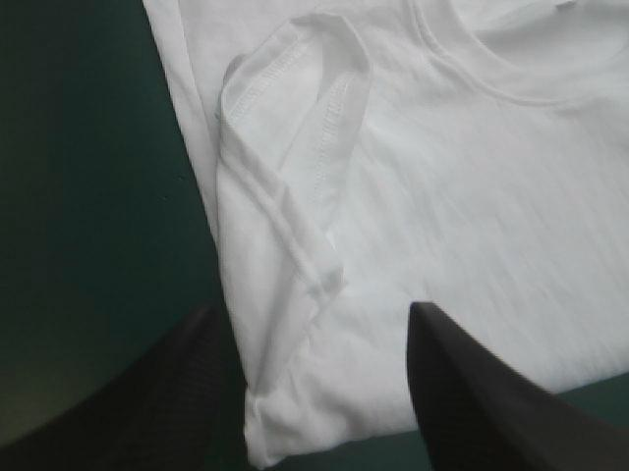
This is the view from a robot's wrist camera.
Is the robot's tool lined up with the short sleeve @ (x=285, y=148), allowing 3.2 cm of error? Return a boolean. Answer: True
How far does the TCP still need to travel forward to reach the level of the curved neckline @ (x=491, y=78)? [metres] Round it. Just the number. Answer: 0.21
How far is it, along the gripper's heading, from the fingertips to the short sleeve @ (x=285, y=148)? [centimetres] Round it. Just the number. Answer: 17
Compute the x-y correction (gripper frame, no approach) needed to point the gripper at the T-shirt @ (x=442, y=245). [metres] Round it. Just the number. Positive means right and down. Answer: [0.07, 0.04]
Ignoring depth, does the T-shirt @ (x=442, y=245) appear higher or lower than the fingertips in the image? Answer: Higher
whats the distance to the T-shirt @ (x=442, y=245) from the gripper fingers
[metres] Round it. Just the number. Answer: 0.17
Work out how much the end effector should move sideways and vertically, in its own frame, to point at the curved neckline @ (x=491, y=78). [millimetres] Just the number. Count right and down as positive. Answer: [114, -41]
